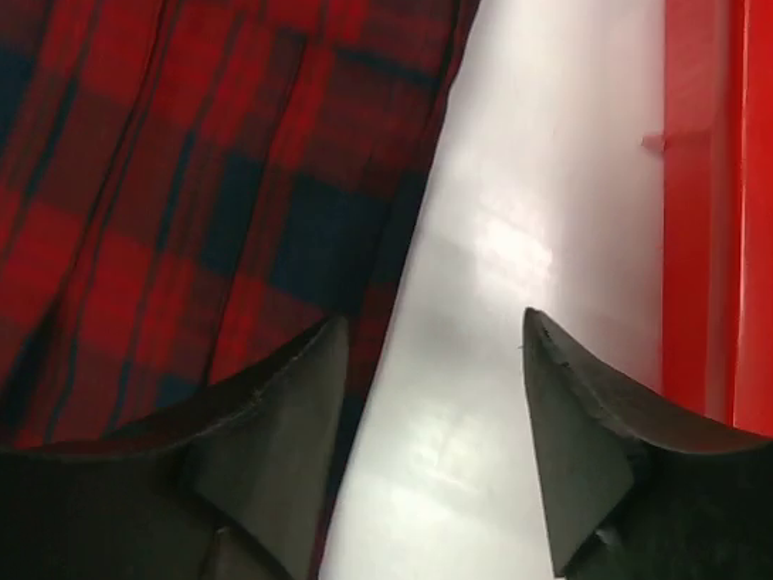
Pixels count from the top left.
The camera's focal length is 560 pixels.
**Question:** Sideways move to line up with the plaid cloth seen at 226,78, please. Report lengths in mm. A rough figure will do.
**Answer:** Probably 72 mm to the left.

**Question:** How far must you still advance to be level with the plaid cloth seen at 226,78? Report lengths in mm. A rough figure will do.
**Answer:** 86 mm in the pointing direction.

